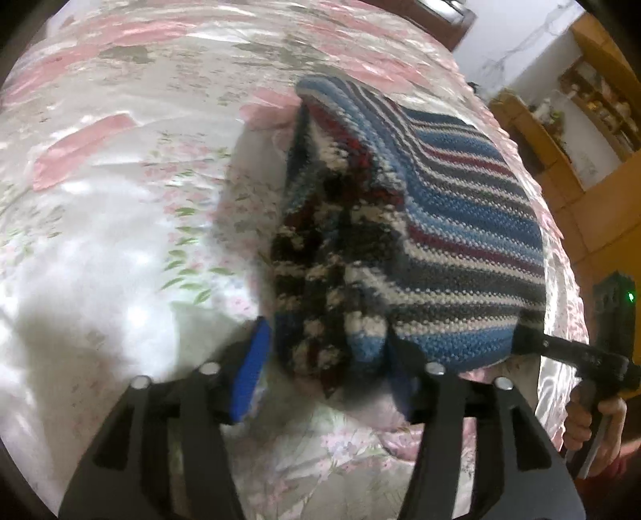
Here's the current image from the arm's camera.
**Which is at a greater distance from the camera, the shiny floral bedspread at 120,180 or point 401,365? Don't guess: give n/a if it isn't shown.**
The shiny floral bedspread at 120,180

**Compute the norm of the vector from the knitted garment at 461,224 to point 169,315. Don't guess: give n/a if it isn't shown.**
176 mm

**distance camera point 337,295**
94 mm

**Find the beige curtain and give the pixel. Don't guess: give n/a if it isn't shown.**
n/a

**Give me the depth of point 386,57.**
482 mm

